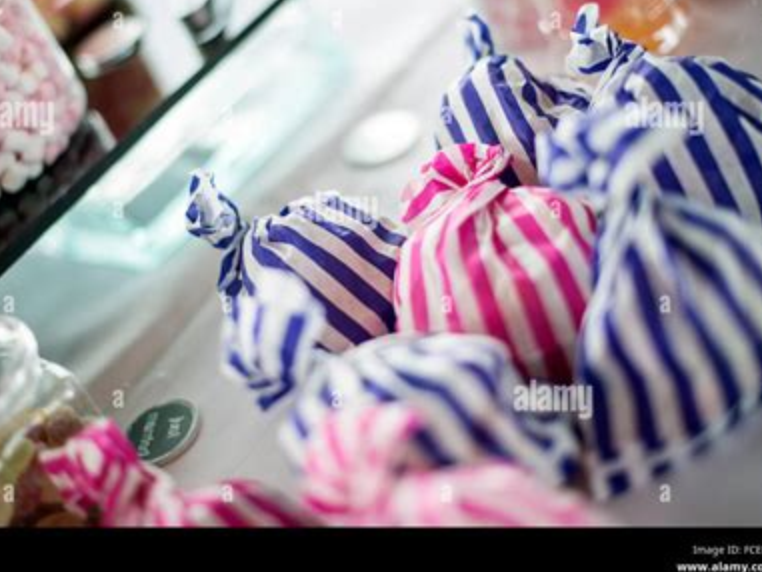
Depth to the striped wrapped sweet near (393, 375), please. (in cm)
That's 62.1 centimeters.
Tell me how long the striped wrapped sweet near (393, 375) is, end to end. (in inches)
Around 5.1 inches long.
